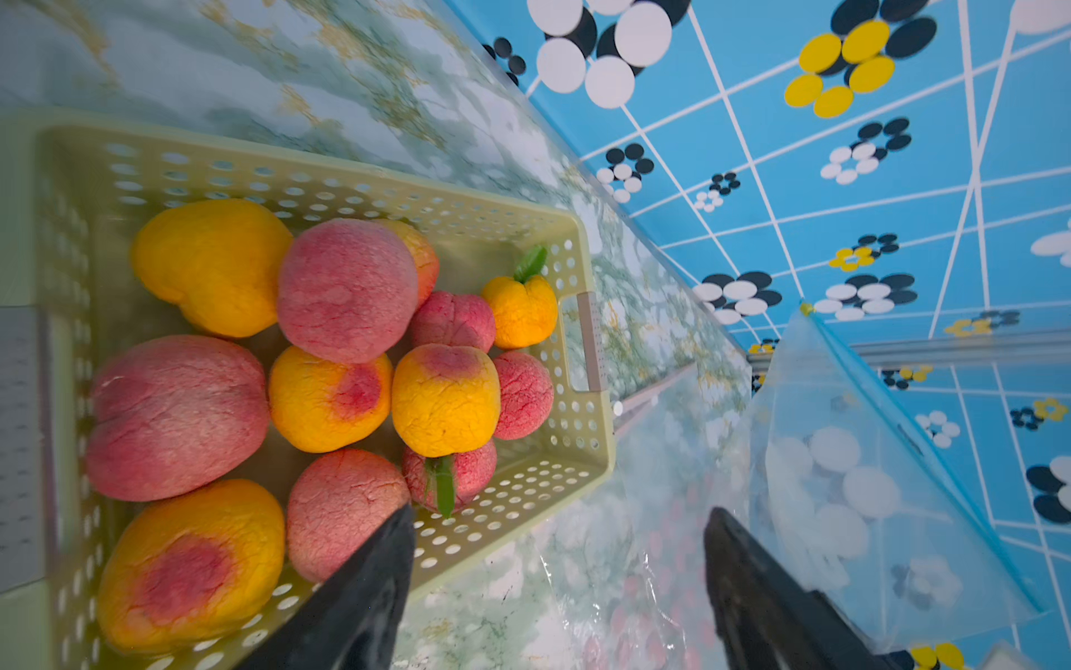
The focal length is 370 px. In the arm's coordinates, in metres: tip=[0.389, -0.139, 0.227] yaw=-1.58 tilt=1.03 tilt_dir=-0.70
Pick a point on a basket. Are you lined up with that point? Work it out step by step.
Basket: pixel (324, 180)
Going straight down, the gripper lands at: (323, 467)
Offset right in the picture ~ -0.030 m
Offset up in the picture ~ 0.142 m
Picture right, in the arm's axes = (cos(yaw), sin(yaw)) = (cos(-1.58), sin(-1.58)) = (-0.009, -1.000)
Picture up, in the arm's axes = (-sin(yaw), cos(yaw)) = (1.000, -0.009)
Move = offset right * picture right + offset up * picture up = -0.030 * (-0.009, -1.000) + 0.142 * (1.000, -0.009) = (0.142, 0.029) m
New position = tip + move = (0.389, -0.139) + (0.142, 0.029) = (0.531, -0.110) m
Distance to move = sqrt(0.142**2 + 0.029**2) = 0.145 m
Lined up (within 0.02 m)? 0.145 >= 0.02, so no
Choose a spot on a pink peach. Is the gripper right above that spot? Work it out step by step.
Pink peach: pixel (342, 511)
Going straight down, the gripper lands at: (323, 467)
Offset right in the picture ~ 0.007 m
Offset up in the picture ~ -0.020 m
Picture right, in the arm's axes = (cos(yaw), sin(yaw)) = (cos(-1.58), sin(-1.58)) = (-0.009, -1.000)
Picture up, in the arm's axes = (-sin(yaw), cos(yaw)) = (1.000, -0.009)
Move = offset right * picture right + offset up * picture up = 0.007 * (-0.009, -1.000) + (-0.020) * (1.000, -0.009) = (-0.020, -0.007) m
New position = tip + move = (0.389, -0.139) + (-0.020, -0.007) = (0.369, -0.146) m
Distance to move = sqrt((-0.020)**2 + (-0.007)**2) = 0.021 m
Lined up (within 0.02 m)? 0.021 >= 0.02, so no
